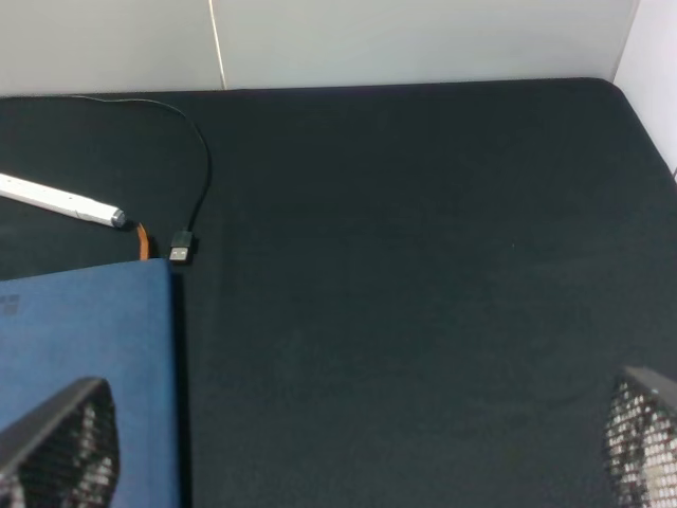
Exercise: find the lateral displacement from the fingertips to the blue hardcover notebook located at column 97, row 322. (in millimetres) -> 152 millimetres left
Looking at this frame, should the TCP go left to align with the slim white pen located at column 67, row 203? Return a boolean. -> True
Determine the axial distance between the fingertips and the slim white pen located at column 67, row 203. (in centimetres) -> 37.6 centimetres
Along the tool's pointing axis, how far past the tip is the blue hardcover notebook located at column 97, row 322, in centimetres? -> 25.7 centimetres
